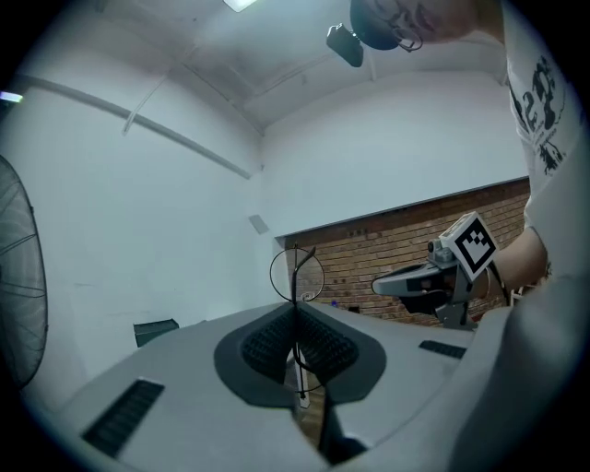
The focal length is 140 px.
depth from camera for the spot at pixel [401, 311]
Use m. Answer in a sentence.
Looking through the camera, the spot at pixel [401, 311] is about 1.01 meters away.
Of the spot at pixel [175, 221] and the spot at pixel [222, 166], which sits deeper in the scene? Answer in a sentence.
Of the spot at pixel [175, 221] and the spot at pixel [222, 166], the one farther from the camera is the spot at pixel [222, 166].
What's the z-distance of the spot at pixel [225, 160] from the camera in m? Answer in a sentence.
The z-distance from the camera to the spot at pixel [225, 160] is 1.25 meters.
Work out how far the spot at pixel [238, 189] is from the camera's viewpoint. Use m. Answer in a sentence.
From where the picture was taken, the spot at pixel [238, 189] is about 1.43 meters away.
i need the depth for the spot at pixel [334, 202]
Use m. Answer in a sentence.
As far as I can tell, the spot at pixel [334, 202] is 1.27 meters from the camera.
how far away is the spot at pixel [303, 221] from the camera in this shot
Use m. Answer in a sentence.
The distance between the camera and the spot at pixel [303, 221] comes out to 1.38 meters.
